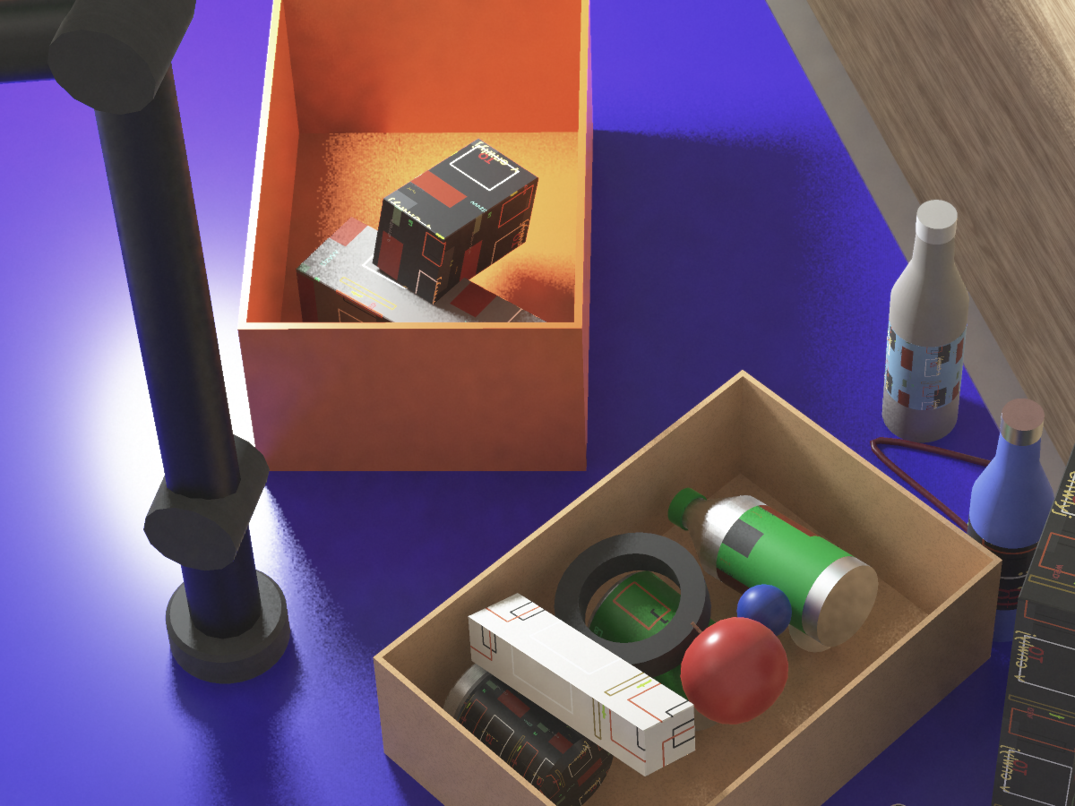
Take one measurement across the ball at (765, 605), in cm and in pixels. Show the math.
Actual span ≈ 3.8 cm
Endpoints: (743, 595), (790, 618)
Span in the image = sqrt((790 - 743)^2 + (618 - 595)^2) = 52 px
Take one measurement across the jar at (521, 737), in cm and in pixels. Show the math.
Actual span ≈ 12.7 cm
Endpoints: (451, 691), (597, 788)
Span in the image = sqrt((597 - 451)^2 + (788 - 691)^2) = 175 px
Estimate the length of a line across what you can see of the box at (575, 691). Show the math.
Actual span ≈ 5.9 cm
Endpoints: (558, 718), (605, 648)
Span in the image = sqrt((605 - 558)^2 + (718 - 648)^2) = 84 px
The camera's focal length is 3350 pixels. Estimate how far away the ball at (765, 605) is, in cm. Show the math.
Distance = focal length * actual span / span in the image = 3350 * 3.8 / 52 = 244.8 cm
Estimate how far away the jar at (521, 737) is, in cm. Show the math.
Distance = focal length * actual span / span in the image = 3350 * 12.7 / 175 = 243.1 cm
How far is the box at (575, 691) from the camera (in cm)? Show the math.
Distance = focal length * actual span / span in the image = 3350 * 5.9 / 84 = 235.3 cm
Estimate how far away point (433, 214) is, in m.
2.635
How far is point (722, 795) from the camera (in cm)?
230.0
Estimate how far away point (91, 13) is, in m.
2.030
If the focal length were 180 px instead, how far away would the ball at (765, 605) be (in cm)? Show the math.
Distance = focal length * actual span / span in the image = 180 * 3.8 / 52 = 13.2 cm
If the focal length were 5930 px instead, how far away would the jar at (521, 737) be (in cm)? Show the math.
Distance = focal length * actual span / span in the image = 5930 * 12.7 / 175 = 430.3 cm
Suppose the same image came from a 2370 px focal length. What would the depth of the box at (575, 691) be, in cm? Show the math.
Distance = focal length * actual span / span in the image = 2370 * 5.9 / 84 = 166.5 cm
